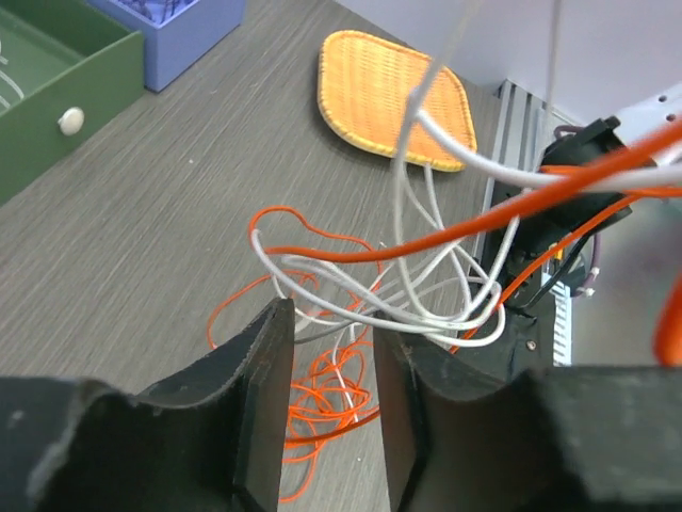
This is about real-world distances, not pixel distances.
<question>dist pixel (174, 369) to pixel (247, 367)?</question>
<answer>9.2 in.</answer>
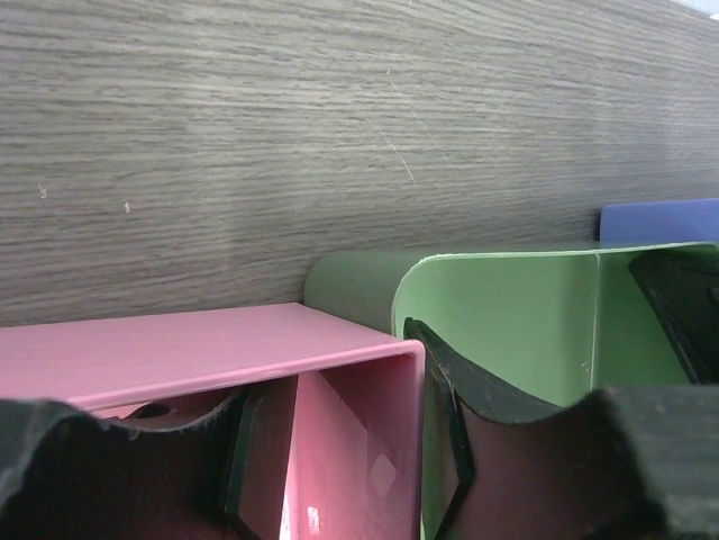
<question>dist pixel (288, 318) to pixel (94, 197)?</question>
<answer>2.6 in.</answer>
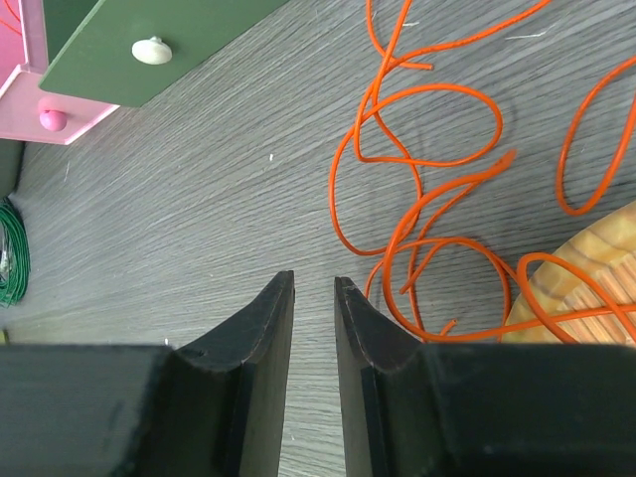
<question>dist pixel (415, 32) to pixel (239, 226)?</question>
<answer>5.5 in.</answer>
